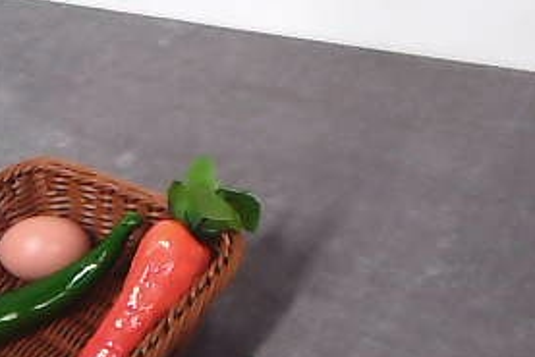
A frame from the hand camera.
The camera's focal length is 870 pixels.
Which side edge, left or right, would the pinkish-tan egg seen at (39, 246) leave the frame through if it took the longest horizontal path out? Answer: Right
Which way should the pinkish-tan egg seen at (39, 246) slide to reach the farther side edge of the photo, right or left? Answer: Right
